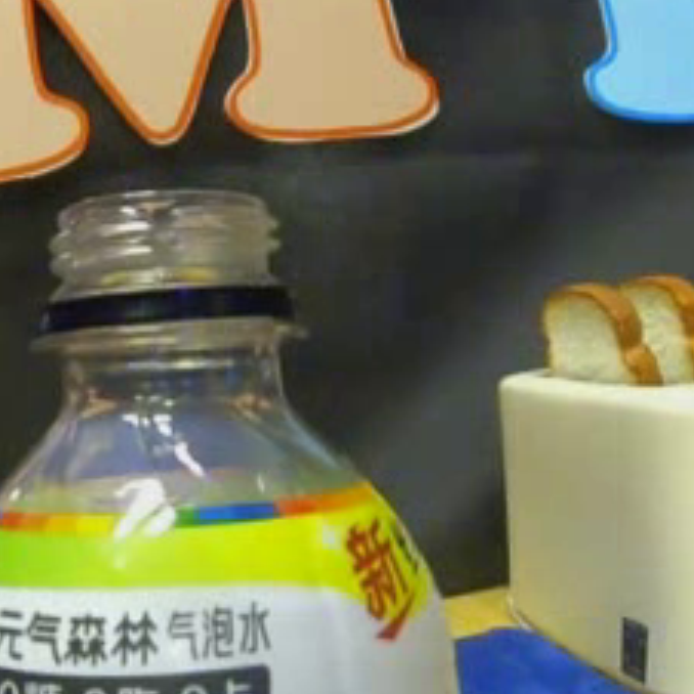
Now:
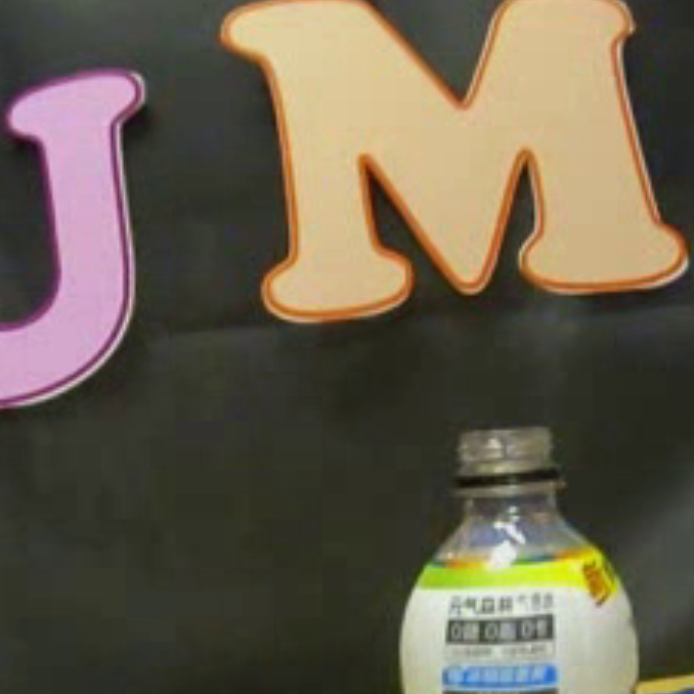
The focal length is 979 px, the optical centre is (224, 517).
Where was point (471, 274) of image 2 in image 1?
[163, 122]
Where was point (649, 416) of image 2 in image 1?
[386, 288]
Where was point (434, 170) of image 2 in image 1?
[120, 0]
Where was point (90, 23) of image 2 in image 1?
out of view
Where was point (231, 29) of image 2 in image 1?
out of view
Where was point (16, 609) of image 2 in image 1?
out of view
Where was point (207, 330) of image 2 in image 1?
out of view
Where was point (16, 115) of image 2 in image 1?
out of view
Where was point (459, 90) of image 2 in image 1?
out of view
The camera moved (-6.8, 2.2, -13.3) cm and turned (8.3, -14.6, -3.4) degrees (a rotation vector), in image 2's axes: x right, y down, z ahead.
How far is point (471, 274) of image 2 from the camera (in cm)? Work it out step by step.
Same point in image 1: (163, 122)
Lens distortion: too large to triangulate
Depth ≈ 74.2 cm
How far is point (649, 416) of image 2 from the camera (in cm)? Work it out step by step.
Same point in image 1: (386, 288)
Lens distortion: too large to triangulate
Depth ≈ 73.7 cm
